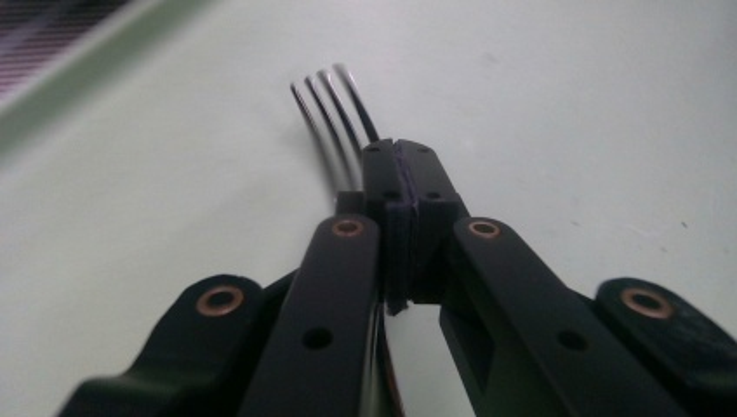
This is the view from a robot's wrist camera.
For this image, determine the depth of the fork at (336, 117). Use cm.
about 13.0 cm
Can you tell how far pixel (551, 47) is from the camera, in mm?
about 159 mm
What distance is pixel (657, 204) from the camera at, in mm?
about 157 mm
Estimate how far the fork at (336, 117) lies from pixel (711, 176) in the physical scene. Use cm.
about 16.9 cm
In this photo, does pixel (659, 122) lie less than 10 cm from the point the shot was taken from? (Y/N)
N
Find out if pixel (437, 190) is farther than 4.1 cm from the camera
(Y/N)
Y
